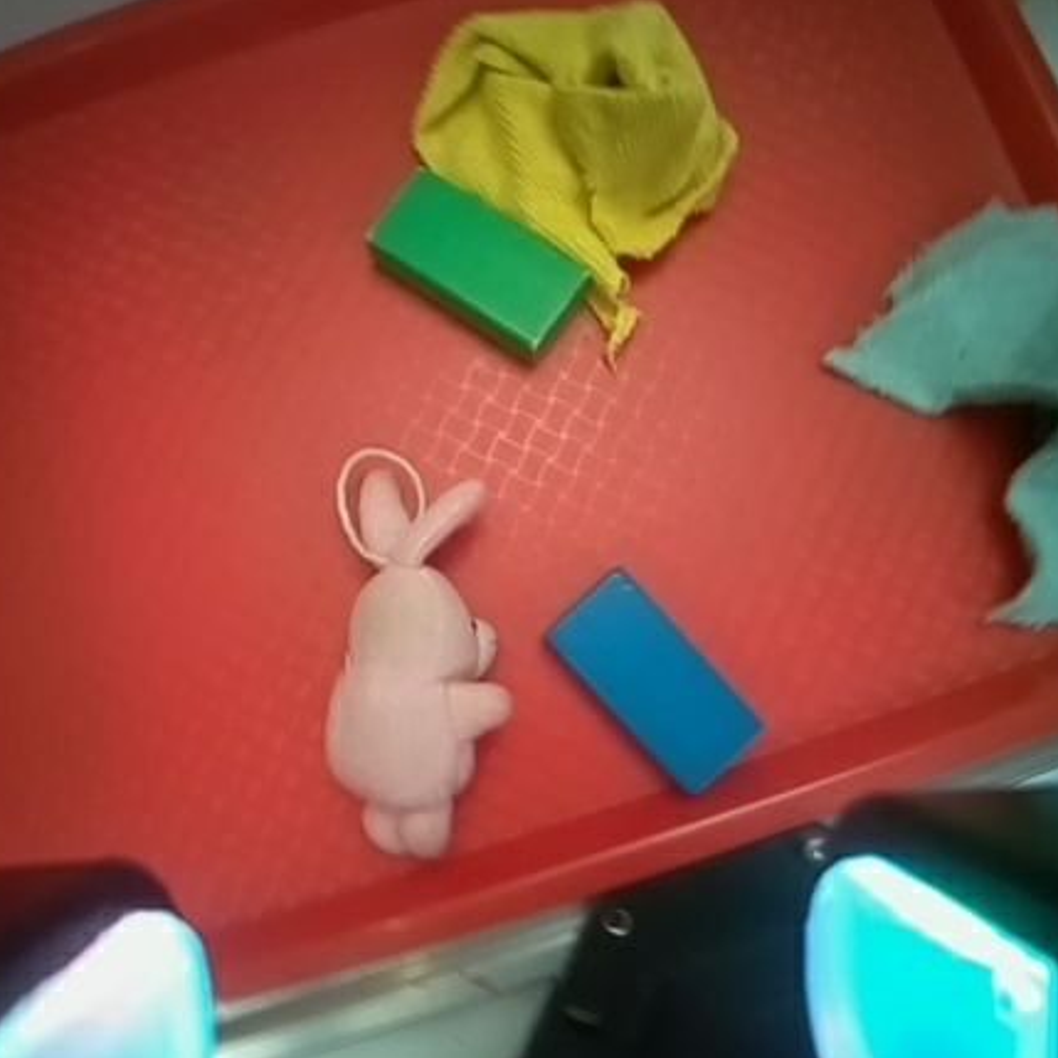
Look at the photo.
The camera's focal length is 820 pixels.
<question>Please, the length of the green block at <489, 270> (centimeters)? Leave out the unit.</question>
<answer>5.9</answer>
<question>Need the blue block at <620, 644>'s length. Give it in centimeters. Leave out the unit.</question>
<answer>5.9</answer>
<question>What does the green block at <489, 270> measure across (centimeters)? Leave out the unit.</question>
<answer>2.9</answer>
